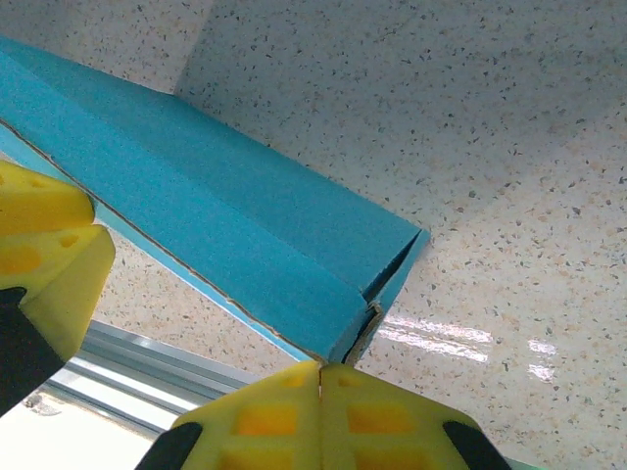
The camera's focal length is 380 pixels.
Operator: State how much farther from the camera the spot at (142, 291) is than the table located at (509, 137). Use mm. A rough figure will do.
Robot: 120 mm farther.
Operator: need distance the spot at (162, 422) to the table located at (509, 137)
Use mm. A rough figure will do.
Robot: That's roughly 349 mm.
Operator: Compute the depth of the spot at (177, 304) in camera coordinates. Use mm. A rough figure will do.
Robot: Estimated at 304 mm.
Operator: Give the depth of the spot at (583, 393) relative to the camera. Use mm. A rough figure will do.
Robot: I'd estimate 205 mm.
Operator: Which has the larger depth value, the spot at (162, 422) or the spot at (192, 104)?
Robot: The spot at (162, 422) is deeper.
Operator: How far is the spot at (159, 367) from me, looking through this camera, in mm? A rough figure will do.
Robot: Its depth is about 329 mm.
